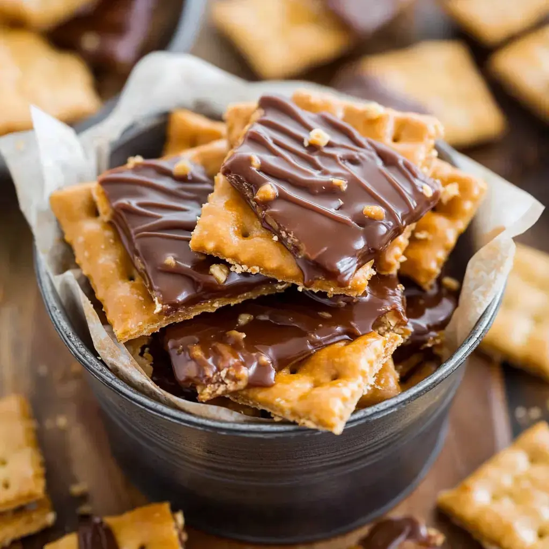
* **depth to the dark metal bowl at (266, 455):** 28.7 centimeters
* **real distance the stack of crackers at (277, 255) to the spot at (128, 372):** 5.1 centimeters
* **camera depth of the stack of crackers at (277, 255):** 27.5 centimeters
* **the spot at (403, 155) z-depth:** 29.7 centimeters
